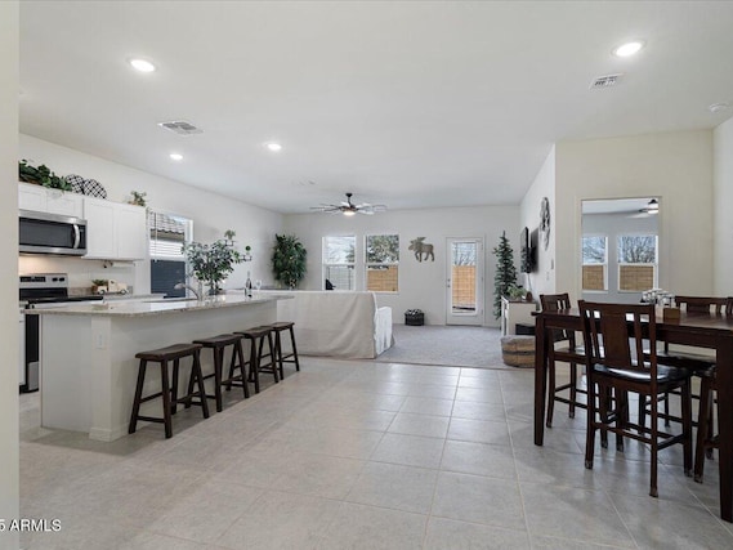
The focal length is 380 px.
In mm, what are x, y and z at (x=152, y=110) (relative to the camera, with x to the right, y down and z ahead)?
(-2038, -1580, 3686)

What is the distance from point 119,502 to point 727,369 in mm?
3096

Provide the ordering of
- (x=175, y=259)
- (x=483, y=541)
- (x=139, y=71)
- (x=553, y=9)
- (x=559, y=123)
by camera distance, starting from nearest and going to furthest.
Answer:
(x=483, y=541), (x=553, y=9), (x=139, y=71), (x=559, y=123), (x=175, y=259)

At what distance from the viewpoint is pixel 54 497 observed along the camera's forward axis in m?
2.03

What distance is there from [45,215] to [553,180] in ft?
19.0

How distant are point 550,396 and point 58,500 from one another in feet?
10.1

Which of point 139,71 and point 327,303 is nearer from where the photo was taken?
point 139,71

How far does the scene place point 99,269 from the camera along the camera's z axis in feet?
17.5

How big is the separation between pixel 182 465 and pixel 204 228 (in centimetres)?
545

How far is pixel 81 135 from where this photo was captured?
174 inches

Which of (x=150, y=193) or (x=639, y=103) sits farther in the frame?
(x=150, y=193)

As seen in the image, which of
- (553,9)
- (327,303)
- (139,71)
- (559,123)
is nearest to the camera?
(553,9)

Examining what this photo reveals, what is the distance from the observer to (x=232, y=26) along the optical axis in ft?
7.94

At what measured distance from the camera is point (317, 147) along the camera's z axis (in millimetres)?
4662

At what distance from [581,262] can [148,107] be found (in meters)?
4.84

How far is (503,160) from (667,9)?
2.99m

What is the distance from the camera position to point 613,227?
430 cm

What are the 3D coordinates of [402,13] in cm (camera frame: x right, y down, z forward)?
(22, -156, 224)

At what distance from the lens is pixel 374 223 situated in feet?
30.4

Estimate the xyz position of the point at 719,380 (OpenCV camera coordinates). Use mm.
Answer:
(1739, 519, 1786)

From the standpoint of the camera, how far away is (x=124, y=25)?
2427 millimetres

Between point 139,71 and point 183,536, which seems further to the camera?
point 139,71

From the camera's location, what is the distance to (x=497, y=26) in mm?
2327
